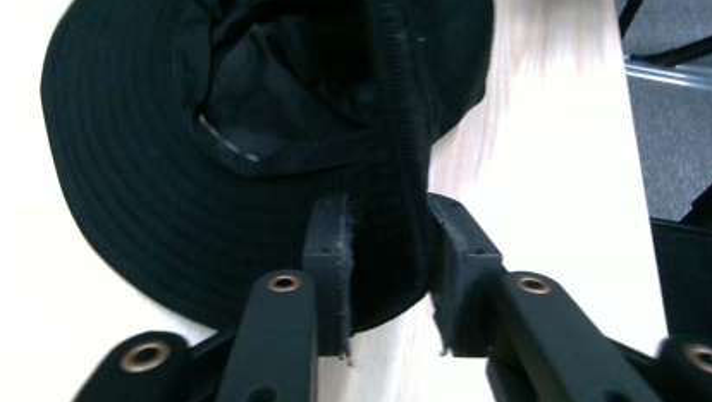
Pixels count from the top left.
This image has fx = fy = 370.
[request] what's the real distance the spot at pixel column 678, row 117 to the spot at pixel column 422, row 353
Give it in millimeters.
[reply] They're about 1423 mm apart.
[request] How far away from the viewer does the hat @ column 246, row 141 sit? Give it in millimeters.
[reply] Somewhere near 195 mm.
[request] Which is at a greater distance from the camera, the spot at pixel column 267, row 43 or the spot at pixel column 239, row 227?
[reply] The spot at pixel column 267, row 43 is further away.
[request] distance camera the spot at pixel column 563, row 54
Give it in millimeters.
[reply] Depth: 246 mm.
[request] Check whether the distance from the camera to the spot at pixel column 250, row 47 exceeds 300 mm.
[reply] Nope.
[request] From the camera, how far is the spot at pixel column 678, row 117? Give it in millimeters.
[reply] I'd say 1149 mm.
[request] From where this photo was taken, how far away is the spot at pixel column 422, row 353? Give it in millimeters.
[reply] 153 mm, roughly.
